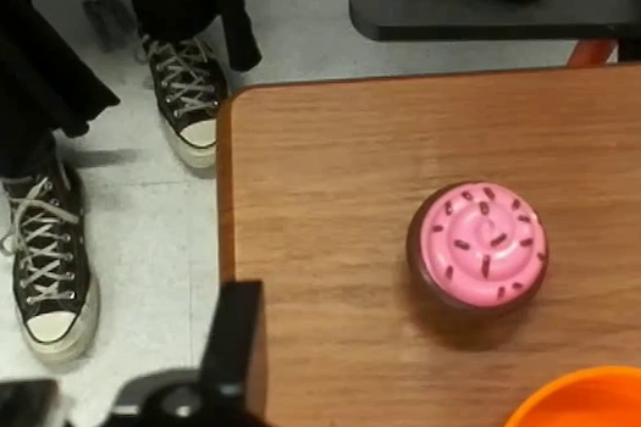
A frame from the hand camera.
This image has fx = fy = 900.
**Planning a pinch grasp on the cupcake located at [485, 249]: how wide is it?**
47 millimetres

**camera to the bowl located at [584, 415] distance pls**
324 millimetres

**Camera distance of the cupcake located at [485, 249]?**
300 millimetres

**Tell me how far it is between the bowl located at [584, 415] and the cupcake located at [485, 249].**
76 millimetres

